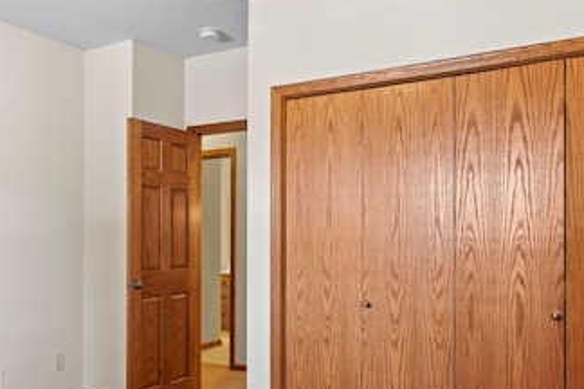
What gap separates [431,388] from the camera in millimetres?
2929

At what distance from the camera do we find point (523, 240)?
2.81 meters

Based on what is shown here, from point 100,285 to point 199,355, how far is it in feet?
3.23

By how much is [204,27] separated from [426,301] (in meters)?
2.21

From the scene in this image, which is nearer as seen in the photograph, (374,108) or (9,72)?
(374,108)

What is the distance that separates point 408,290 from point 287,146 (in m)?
0.99

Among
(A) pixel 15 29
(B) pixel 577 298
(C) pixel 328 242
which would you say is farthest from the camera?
(A) pixel 15 29

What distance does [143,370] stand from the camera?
3.96m

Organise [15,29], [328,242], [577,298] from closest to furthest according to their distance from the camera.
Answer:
[577,298]
[328,242]
[15,29]

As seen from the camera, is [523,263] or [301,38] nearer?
[523,263]

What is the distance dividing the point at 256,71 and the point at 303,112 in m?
0.37

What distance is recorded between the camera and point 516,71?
2900 mm

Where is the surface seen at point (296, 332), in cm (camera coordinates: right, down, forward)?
(2, 74, 324)

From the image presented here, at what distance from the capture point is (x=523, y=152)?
2.85 metres

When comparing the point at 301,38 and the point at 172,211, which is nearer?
the point at 301,38

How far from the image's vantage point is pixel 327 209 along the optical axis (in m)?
3.23

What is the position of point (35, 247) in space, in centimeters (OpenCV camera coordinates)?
(-171, 35, 383)

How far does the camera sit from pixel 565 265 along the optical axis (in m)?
2.73

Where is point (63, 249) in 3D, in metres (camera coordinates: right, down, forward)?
(-1.60, 0.38, 4.06)

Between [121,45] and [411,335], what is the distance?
2730 millimetres

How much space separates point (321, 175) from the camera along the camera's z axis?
3.26m

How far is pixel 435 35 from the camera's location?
306 centimetres

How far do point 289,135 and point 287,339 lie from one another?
3.61 ft
